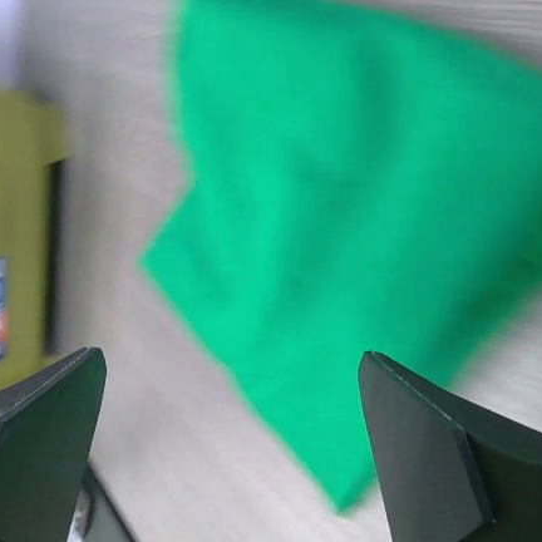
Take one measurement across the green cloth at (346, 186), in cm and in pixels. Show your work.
Actual span ≈ 20.1 cm
Edges: (178, 38), (502, 324)
Span in the image = √((502 − 178)² + (324 − 38)²) = 432 px
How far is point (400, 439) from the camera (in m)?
0.112
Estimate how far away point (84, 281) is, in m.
0.508
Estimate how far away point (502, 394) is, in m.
0.195
